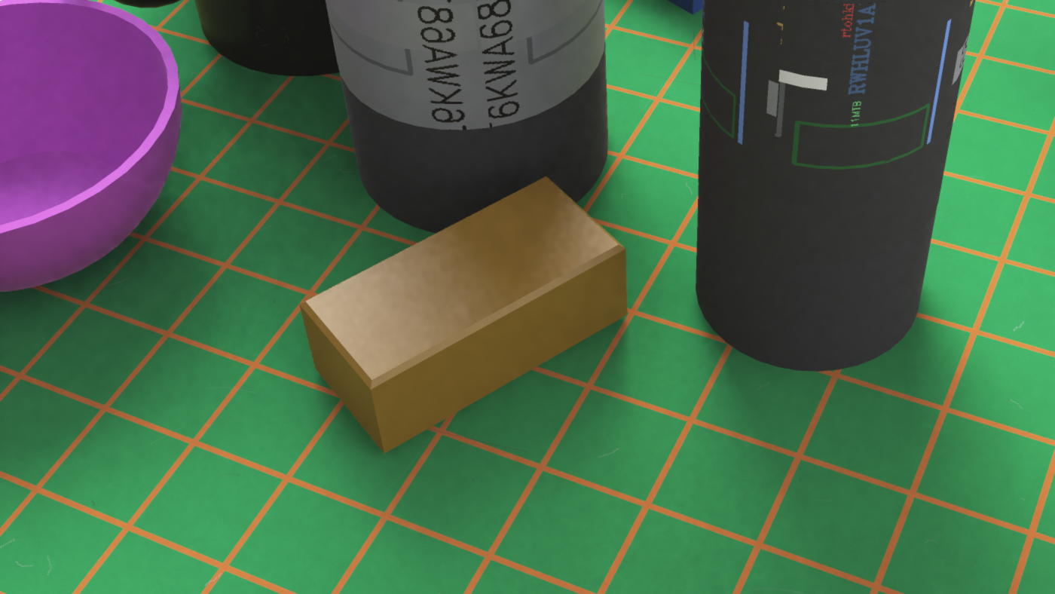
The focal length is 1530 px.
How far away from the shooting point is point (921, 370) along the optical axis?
1.285ft

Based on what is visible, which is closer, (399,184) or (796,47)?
(796,47)

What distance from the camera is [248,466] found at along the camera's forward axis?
384mm

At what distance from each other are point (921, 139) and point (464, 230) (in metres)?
0.120

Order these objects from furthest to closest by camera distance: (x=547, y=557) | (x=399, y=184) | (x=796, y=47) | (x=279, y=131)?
(x=279, y=131) > (x=399, y=184) > (x=547, y=557) > (x=796, y=47)

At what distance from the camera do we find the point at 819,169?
0.343 meters

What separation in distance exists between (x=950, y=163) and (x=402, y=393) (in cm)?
18.1

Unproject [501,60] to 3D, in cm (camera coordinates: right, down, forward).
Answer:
(-0.7, -6.1, 39.1)

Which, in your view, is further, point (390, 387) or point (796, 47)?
point (390, 387)

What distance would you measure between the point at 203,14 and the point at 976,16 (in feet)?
0.819

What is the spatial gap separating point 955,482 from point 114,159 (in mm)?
260

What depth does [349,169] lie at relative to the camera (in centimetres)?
45.9

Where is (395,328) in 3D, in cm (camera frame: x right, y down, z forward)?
(-3.3, 0.8, 37.5)

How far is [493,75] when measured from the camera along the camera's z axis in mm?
394

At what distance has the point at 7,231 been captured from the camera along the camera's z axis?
38.4cm

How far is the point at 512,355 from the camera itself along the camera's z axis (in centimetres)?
38.9

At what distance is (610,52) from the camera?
1.606ft

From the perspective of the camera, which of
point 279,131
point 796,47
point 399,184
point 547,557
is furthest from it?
point 279,131

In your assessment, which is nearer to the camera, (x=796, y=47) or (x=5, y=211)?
(x=796, y=47)

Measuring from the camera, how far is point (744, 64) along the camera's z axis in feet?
1.095

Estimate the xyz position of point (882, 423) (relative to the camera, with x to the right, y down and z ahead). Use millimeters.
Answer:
(89, 31, 381)

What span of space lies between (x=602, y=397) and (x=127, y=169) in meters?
0.137

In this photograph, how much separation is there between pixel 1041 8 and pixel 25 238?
0.320m
